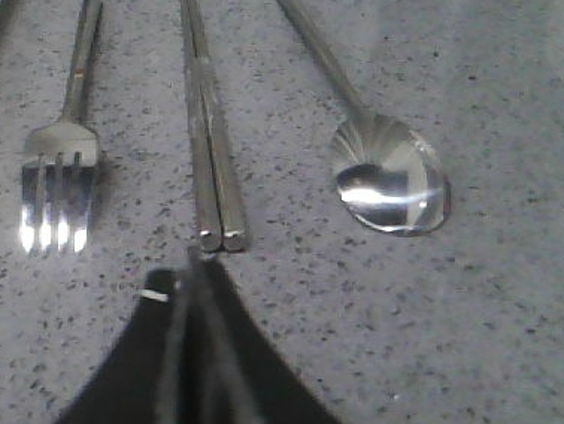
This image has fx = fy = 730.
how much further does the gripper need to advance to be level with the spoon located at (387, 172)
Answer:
0.125 m
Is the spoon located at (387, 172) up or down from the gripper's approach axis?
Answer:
down
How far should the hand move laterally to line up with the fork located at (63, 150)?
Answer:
0.040 m left
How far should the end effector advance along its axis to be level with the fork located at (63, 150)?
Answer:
0.117 m
